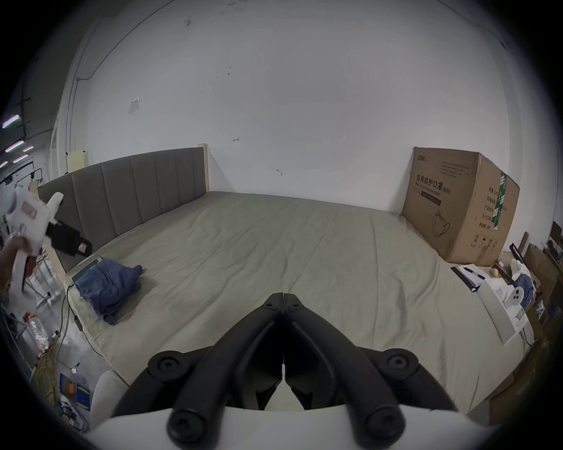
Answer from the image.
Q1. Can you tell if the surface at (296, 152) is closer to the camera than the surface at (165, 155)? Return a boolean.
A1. False

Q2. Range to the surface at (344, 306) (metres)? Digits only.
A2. 0.343

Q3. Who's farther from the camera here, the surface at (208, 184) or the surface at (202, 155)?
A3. surface at (208, 184)

